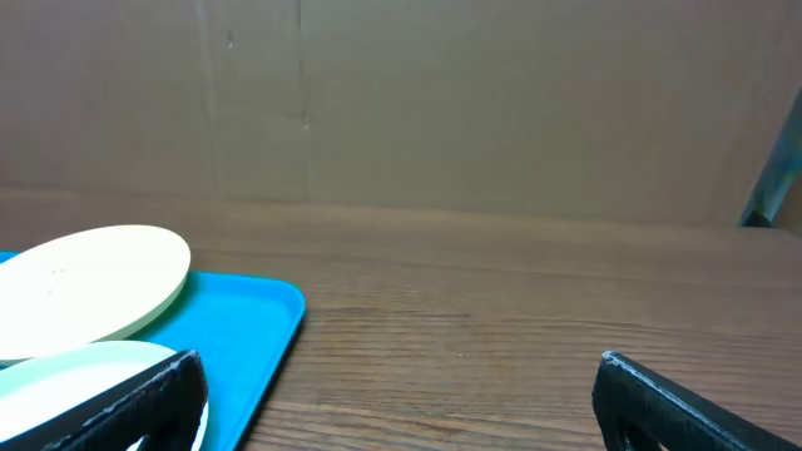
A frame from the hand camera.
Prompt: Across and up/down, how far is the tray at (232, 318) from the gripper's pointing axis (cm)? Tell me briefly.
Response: Move the gripper 15.5 cm left and 16.5 cm down.

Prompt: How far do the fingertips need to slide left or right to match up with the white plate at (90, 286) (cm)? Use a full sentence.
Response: Centering the tool tip on the white plate at (90, 286) calls for a sideways translation of 30.8 cm left.

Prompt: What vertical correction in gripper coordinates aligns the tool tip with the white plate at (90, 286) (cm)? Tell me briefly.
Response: Move the gripper 15.2 cm down.

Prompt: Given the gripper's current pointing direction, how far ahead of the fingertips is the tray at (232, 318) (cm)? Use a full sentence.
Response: The gripper's remaining advance to be level with the tray at (232, 318) is 23.3 cm.

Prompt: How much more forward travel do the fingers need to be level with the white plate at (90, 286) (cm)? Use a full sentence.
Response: Measured along the approach axis, the fingertips are short of the white plate at (90, 286) by 26.6 cm.

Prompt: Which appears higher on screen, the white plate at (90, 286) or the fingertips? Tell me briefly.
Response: The white plate at (90, 286) is higher in the image.

